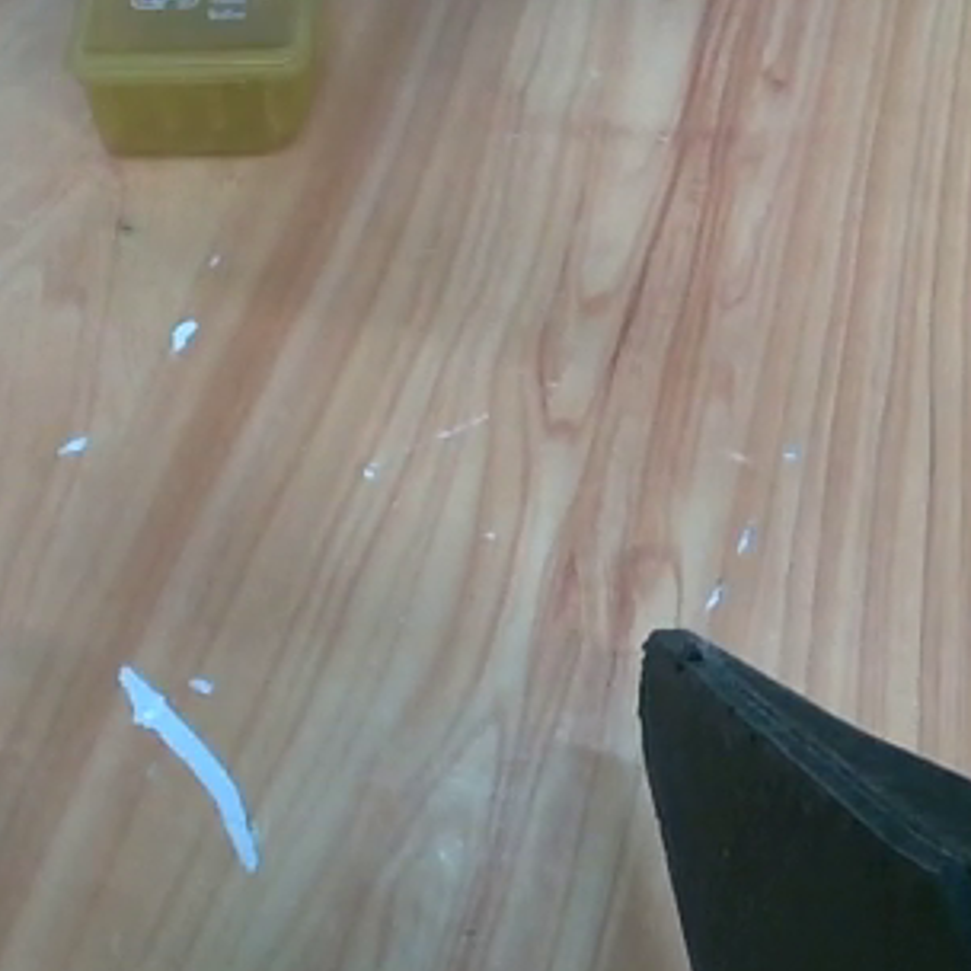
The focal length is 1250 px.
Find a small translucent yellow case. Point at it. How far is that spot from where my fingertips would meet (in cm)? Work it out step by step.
Where the fingertips would meet: pixel (310, 643), depth ≈ 14.9 cm
Small translucent yellow case: pixel (193, 52), depth ≈ 20.5 cm
Ahead = object depth − fingertip depth = 20.5 − 14.9 = 5.6 cm
Right of the fingertips ≈ -2.0 cm
Down from the fingertips ≈ -9.0 cm
Straight-line distance = √(ahead² + right² + down²) = √(5.6² + (-2.0)² + (-9.0)²) = 10.8 cm
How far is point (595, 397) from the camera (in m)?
0.195
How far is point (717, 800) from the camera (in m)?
0.119
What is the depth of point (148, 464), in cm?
19.5
